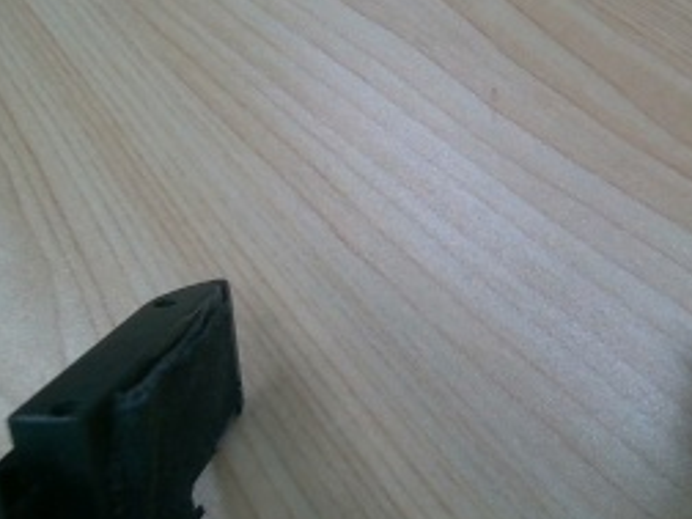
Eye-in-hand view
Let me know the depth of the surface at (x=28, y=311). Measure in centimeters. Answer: 11.7
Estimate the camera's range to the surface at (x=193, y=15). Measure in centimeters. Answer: 15.3
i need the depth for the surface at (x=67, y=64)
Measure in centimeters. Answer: 14.8
